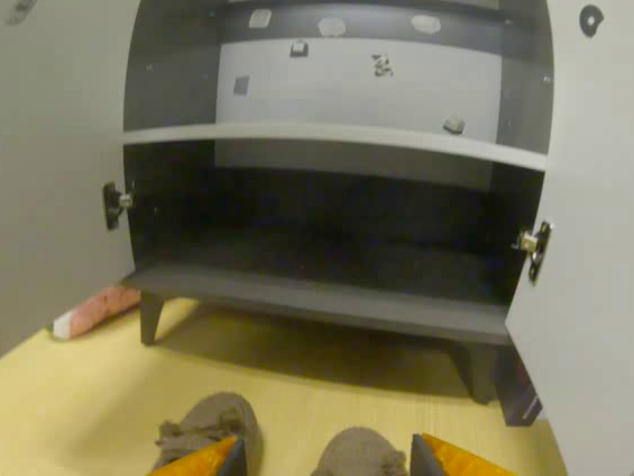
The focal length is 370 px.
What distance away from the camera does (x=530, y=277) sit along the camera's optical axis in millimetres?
306

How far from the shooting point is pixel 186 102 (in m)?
0.545

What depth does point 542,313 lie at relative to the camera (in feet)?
0.867

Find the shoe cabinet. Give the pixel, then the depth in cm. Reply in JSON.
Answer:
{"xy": [336, 304], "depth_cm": 38.0}

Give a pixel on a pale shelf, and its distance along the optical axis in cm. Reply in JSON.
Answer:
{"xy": [336, 134], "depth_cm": 34.8}

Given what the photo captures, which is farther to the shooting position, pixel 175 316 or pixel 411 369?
pixel 175 316

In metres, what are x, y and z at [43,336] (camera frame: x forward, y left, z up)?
(0.450, 0.455, -0.158)

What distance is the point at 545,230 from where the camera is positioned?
288mm

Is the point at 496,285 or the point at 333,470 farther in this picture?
the point at 496,285

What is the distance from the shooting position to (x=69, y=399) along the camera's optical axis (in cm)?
32.8

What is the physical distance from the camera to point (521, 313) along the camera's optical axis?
308mm

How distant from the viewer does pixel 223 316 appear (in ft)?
1.840

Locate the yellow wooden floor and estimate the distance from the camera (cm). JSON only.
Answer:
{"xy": [55, 412], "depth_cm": 30.0}

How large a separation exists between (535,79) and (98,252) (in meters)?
0.587

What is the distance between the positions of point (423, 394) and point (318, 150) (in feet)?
1.610

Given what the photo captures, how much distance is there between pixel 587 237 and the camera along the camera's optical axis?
217mm

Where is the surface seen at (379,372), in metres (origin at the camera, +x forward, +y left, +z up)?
(0.437, -0.083, -0.197)

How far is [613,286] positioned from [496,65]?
0.532 meters

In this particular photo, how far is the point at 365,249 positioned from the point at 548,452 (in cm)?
42.9

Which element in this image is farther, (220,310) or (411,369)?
(220,310)
